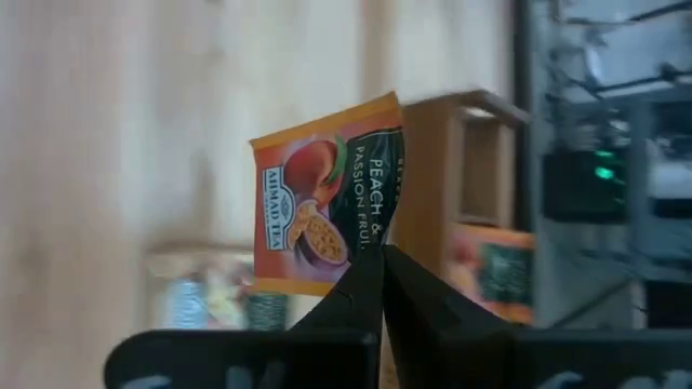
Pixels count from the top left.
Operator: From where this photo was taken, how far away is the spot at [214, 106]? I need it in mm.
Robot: 174 millimetres.
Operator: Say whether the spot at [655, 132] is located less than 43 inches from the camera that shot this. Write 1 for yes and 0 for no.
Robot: 0
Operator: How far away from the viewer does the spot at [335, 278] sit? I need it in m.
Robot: 0.121 metres.
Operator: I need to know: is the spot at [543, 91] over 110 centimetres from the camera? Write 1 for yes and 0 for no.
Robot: 1
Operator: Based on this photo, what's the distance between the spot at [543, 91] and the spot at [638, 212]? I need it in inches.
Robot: 39.4 inches.
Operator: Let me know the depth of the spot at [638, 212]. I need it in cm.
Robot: 220.6 centimetres.
